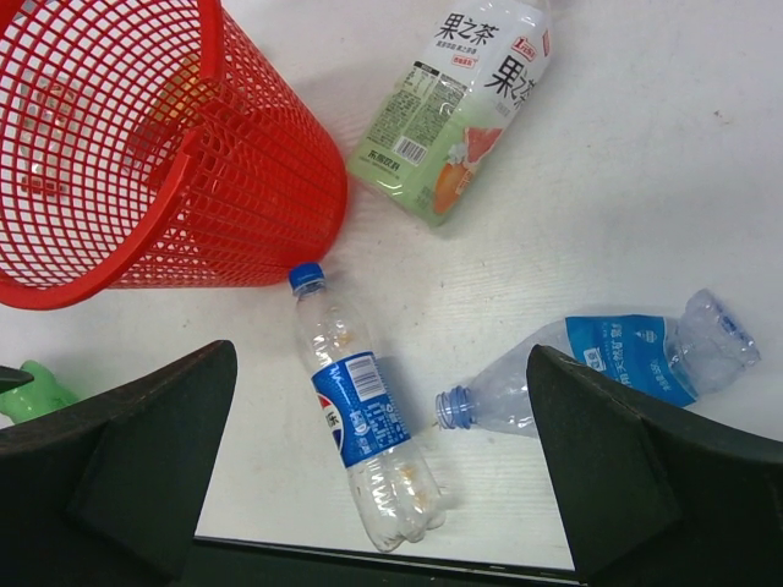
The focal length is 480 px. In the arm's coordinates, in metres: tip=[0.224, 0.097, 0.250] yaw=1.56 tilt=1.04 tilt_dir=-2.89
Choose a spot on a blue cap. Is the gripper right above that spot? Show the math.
Blue cap: at (306, 274)
Going straight down, the gripper lands at: (507, 351)
Gap right in the image ≈ -0.167 m
Gap up in the image ≈ 0.065 m
Image right, in the arm's axes = (cos(yaw), sin(yaw)) = (cos(1.56), sin(1.56)) = (0.011, 1.000)
Image up, in the arm's axes = (-sin(yaw), cos(yaw)) = (-1.000, 0.011)
Move = gap right · image right + gap up · image up = -0.167 · (0.011, 1.000) + 0.065 · (-1.000, 0.011) = (-0.067, -0.166) m
New position = tip + move = (0.224, 0.097) + (-0.067, -0.166) = (0.157, -0.069) m
Length of the move = √((-0.067)² + (-0.166)²) = 0.179 m
Lined up (within 0.02 m)? 0.179 ≥ 0.02, so no
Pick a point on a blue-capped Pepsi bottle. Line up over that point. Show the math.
Blue-capped Pepsi bottle: at (395, 489)
Going straight down, the gripper lands at: (507, 351)
Gap right in the image ≈ -0.079 m
Gap up in the image ≈ -0.102 m
Image right, in the arm's axes = (cos(yaw), sin(yaw)) = (cos(1.56), sin(1.56)) = (0.011, 1.000)
Image up, in the arm's axes = (-sin(yaw), cos(yaw)) = (-1.000, 0.011)
Move = gap right · image right + gap up · image up = -0.079 · (0.011, 1.000) + (-0.102) · (-1.000, 0.011) = (0.101, -0.080) m
New position = tip + move = (0.224, 0.097) + (0.101, -0.080) = (0.325, 0.017) m
Length of the move = √(0.101² + (-0.080)²) = 0.129 m
Lined up to begin with (within 0.02 m)? 0.129 ≥ 0.02, so no
